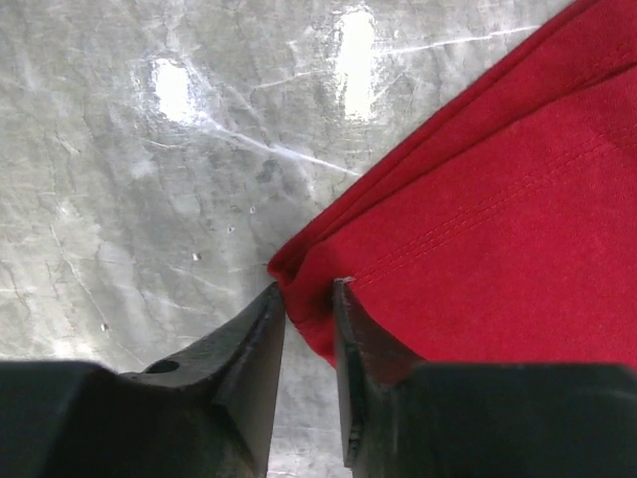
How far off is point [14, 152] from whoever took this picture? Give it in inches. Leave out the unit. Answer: 5.2
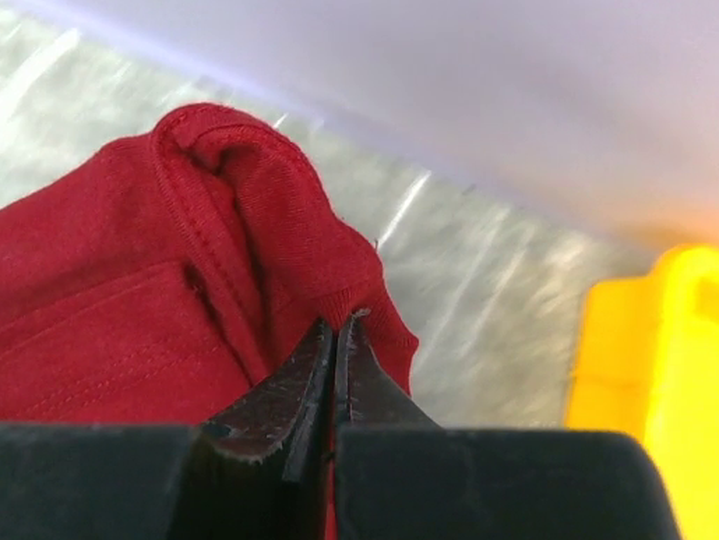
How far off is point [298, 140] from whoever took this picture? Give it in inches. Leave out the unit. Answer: 8.9
